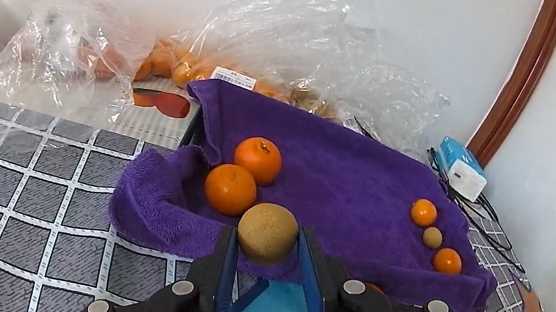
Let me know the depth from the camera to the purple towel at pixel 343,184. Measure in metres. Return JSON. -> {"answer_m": 0.306}
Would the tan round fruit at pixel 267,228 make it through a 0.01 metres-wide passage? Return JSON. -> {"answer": false}
